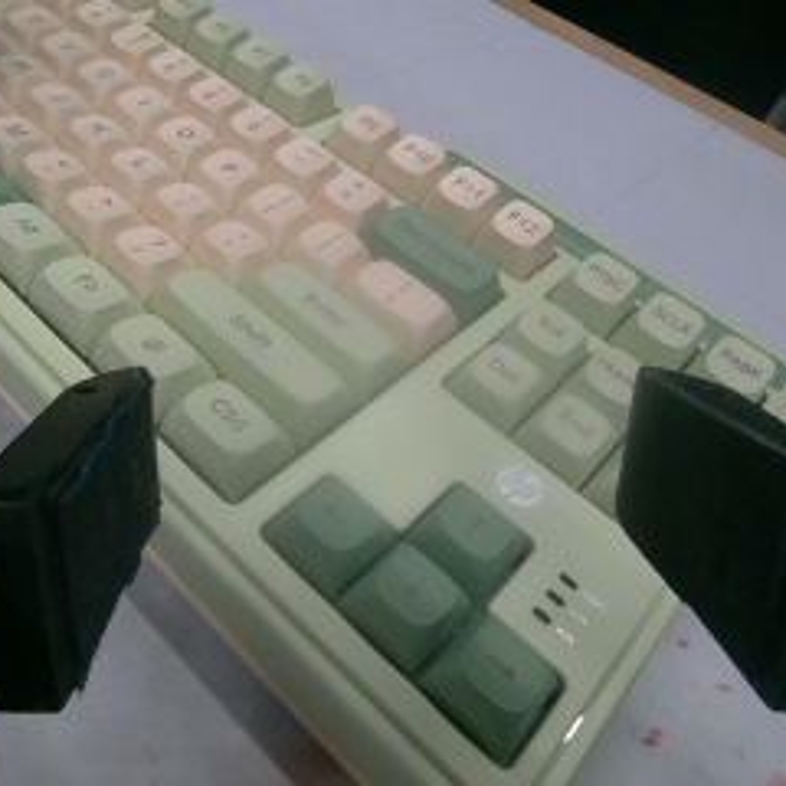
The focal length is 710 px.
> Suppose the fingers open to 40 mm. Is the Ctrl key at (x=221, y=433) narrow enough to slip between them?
yes
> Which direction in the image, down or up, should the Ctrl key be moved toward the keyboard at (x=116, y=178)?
up
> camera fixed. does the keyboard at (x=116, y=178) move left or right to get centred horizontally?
right
